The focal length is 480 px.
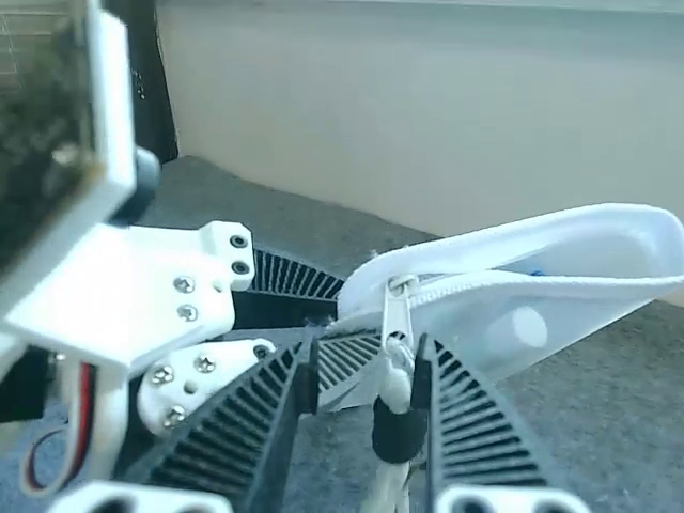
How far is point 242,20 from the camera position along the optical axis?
1.936ft

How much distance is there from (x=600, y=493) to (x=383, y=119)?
1.358 ft

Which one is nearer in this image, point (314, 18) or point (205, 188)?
point (314, 18)

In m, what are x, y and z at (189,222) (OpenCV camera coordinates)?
(-0.200, -0.041, 0.583)

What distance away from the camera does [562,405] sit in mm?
341

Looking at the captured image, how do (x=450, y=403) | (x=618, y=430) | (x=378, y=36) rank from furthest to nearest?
(x=378, y=36)
(x=618, y=430)
(x=450, y=403)

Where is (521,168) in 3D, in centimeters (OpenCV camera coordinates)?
(16.8, -9.0, 49.1)

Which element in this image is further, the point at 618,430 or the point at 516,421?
the point at 618,430

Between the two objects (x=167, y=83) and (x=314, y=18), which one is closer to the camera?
(x=314, y=18)

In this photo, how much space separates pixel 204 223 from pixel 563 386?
424 mm

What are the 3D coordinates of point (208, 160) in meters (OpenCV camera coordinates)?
(-0.225, -0.148, 0.744)

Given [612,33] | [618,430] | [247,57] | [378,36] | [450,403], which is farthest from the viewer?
[247,57]

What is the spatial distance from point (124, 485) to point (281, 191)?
0.620 metres

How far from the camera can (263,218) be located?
598mm

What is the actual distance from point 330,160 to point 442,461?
0.559 m

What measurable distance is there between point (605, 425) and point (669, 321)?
175 millimetres

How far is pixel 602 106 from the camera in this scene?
42.6 cm

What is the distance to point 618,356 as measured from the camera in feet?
1.298

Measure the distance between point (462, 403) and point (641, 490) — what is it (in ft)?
0.850

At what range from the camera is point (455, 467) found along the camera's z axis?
0.084m

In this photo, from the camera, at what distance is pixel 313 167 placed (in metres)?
0.638

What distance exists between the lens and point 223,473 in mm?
83

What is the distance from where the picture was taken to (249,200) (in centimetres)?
64.5
